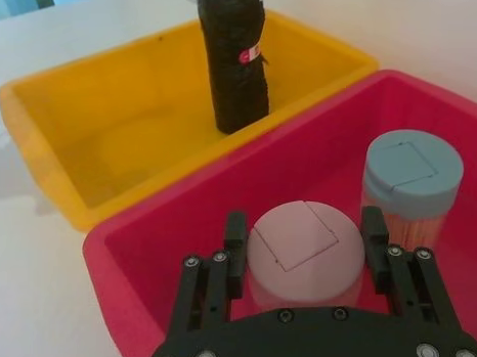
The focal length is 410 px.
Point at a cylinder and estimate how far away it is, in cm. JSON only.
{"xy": [229, 31], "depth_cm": 29.4}
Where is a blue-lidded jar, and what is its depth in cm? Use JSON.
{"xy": [410, 179], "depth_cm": 20.2}
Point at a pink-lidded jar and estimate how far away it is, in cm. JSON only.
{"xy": [303, 261], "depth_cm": 16.2}
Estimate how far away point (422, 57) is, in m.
0.37
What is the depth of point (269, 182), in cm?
26.6
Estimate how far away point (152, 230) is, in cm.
21.4
